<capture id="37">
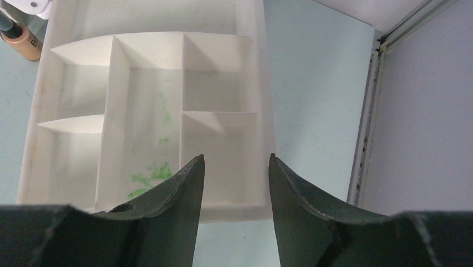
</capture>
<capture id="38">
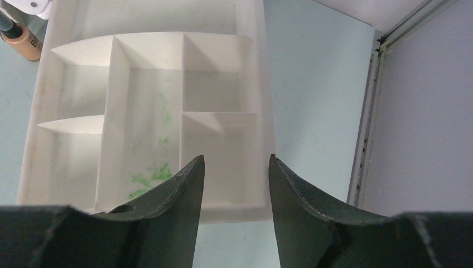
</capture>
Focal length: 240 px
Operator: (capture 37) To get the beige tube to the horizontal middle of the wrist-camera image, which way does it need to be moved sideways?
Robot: right
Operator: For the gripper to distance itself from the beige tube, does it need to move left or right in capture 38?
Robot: right
